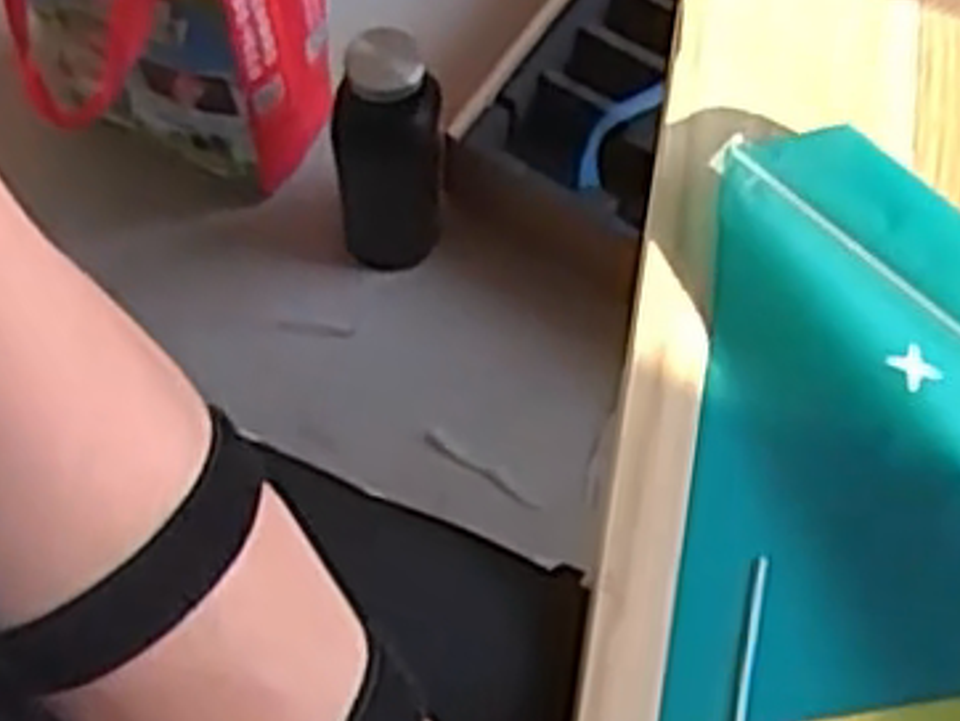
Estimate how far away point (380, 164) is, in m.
1.026
